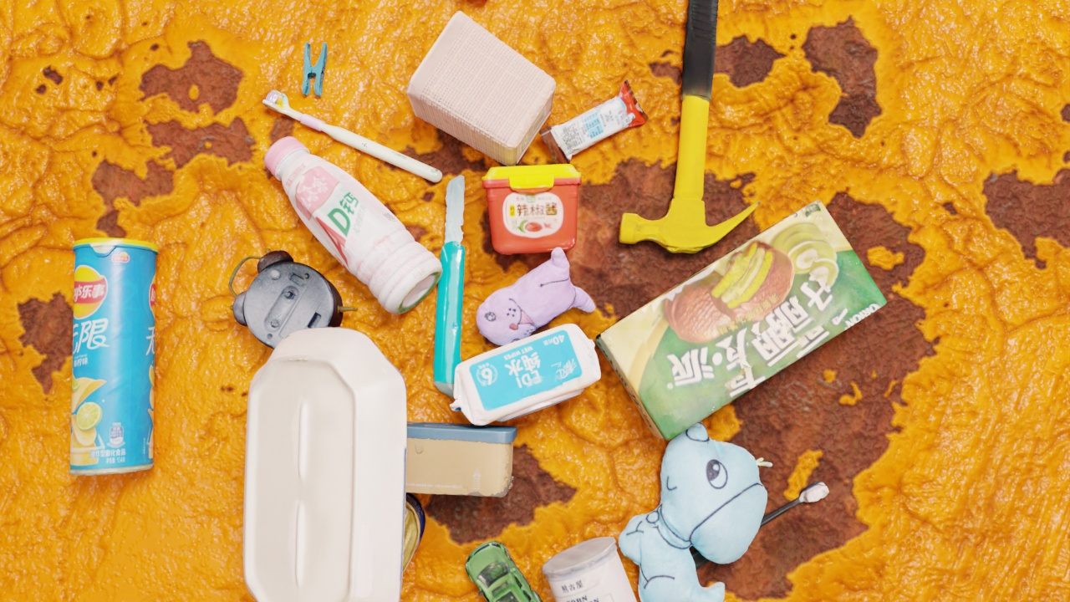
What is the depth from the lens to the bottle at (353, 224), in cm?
72.2
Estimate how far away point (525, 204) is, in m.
0.676
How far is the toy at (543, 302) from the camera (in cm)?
71.6
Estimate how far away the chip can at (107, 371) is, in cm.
70.9
